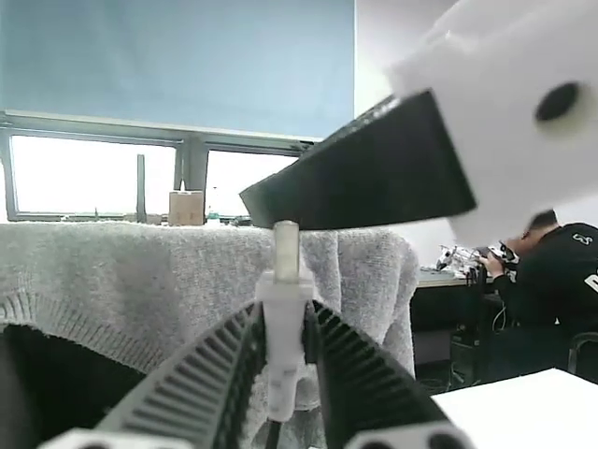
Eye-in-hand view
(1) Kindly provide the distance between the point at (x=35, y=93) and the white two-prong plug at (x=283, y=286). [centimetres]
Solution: 155 cm
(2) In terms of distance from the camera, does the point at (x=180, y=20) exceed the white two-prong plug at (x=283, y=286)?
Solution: Yep
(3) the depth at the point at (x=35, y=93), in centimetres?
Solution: 136 cm
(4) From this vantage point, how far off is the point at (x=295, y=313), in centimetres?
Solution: 12 cm
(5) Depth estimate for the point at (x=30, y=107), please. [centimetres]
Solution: 136 cm
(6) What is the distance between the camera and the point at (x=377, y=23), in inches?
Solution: 69 in
